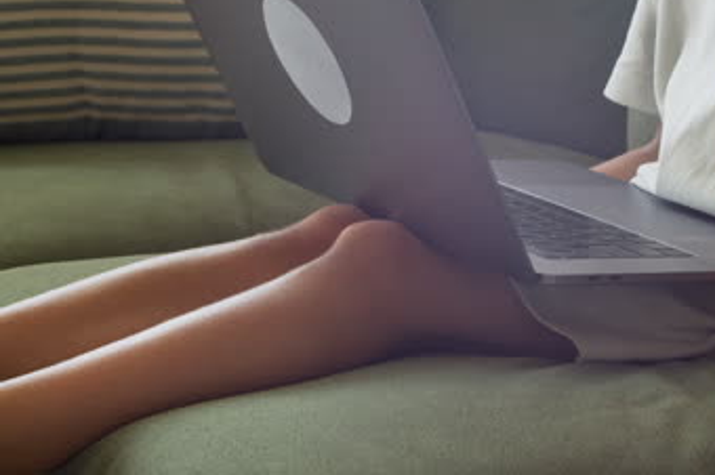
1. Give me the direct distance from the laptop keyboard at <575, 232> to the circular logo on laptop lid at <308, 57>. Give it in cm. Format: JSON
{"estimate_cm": 19.2}
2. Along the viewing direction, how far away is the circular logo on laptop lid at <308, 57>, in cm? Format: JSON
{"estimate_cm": 102.0}
